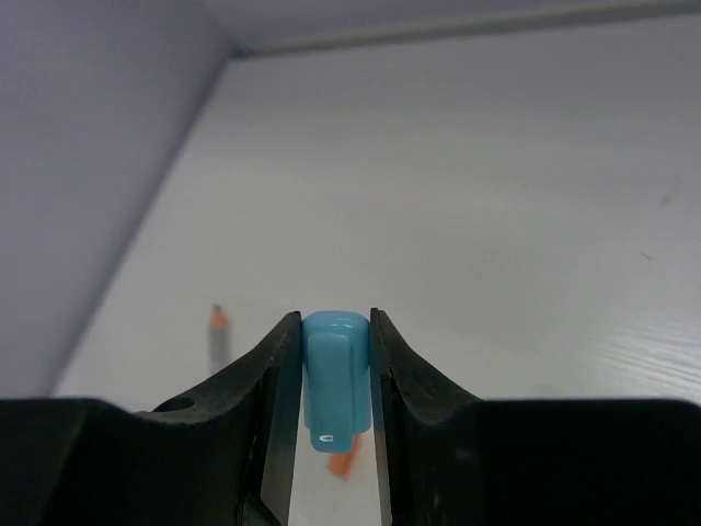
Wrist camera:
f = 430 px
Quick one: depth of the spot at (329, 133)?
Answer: around 538 millimetres
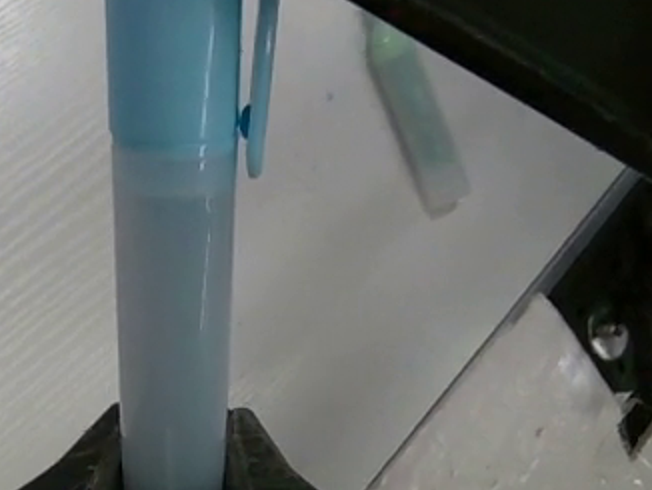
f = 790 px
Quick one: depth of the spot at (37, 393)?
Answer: around 267 millimetres
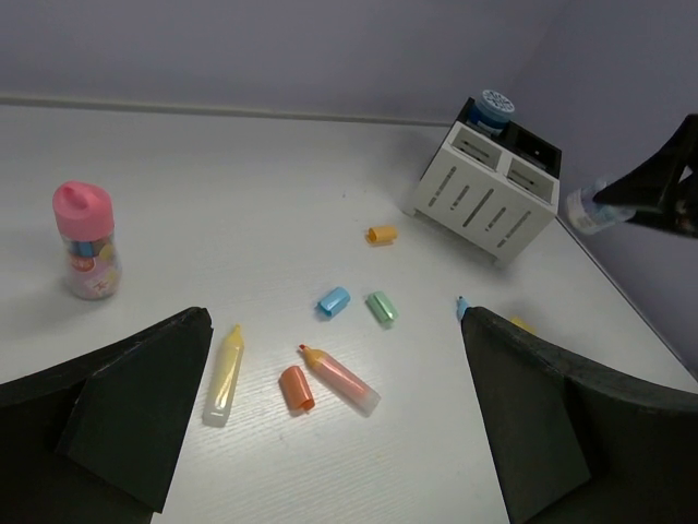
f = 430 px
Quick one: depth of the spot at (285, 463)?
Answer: around 385 millimetres
